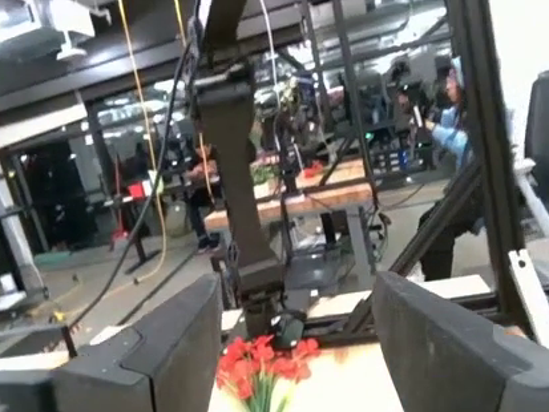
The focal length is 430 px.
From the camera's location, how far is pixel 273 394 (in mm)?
558

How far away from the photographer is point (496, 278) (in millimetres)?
592

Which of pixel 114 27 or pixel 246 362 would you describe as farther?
pixel 114 27

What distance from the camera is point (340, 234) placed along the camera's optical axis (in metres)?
3.065

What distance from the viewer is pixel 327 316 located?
702 millimetres

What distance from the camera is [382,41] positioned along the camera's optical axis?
4.269m

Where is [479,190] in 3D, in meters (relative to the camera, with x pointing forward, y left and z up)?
(0.580, -0.273, 0.020)

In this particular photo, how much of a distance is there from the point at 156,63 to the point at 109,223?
179.4 cm

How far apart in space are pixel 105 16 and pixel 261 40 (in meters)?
1.631

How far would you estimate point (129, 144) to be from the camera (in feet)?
14.859

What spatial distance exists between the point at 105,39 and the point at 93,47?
0.495 ft

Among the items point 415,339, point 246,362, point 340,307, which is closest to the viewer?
point 415,339

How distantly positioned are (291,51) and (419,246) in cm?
381.3

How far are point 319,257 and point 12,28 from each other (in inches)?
138.38

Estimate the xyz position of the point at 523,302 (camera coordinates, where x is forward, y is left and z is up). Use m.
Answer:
(0.543, -0.312, -0.121)

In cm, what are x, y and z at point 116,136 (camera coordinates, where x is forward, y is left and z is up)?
(453.3, 168.1, 73.9)

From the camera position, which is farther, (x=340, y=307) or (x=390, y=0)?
(x=390, y=0)

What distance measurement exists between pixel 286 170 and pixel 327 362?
152.0 centimetres

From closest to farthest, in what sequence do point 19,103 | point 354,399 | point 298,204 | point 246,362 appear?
point 354,399 < point 246,362 < point 298,204 < point 19,103

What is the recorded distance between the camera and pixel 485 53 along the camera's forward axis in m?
0.522

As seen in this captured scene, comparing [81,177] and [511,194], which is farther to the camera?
[81,177]

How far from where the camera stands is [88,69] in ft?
14.474

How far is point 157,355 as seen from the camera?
0.206 ft
